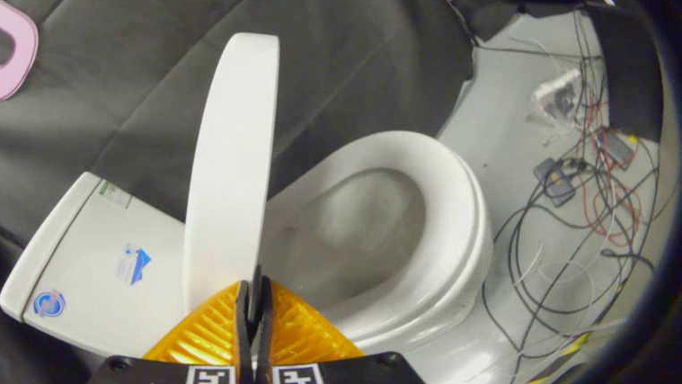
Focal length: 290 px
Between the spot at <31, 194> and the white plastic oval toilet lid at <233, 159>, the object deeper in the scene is the spot at <31, 194>.
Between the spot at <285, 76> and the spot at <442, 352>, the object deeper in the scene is the spot at <285, 76>.
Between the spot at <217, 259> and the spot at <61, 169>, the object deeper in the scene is the spot at <61, 169>.
